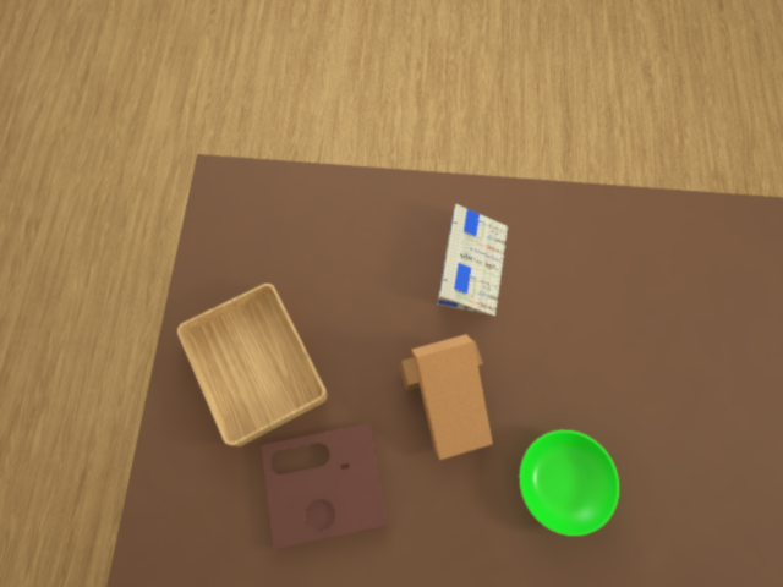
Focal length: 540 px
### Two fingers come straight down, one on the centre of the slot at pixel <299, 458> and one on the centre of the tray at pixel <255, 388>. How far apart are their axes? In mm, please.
136

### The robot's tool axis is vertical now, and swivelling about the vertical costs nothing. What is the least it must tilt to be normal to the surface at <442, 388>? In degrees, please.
33

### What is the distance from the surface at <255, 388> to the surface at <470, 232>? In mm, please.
361

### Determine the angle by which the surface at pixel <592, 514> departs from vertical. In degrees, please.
43

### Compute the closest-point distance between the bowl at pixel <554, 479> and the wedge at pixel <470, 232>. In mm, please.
171

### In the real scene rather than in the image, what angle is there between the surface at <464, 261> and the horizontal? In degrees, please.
25

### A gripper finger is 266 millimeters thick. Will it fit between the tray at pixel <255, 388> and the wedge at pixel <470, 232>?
no

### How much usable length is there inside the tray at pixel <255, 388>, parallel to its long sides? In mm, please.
166

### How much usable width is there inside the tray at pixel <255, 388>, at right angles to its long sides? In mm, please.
129

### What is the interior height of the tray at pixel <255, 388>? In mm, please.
31

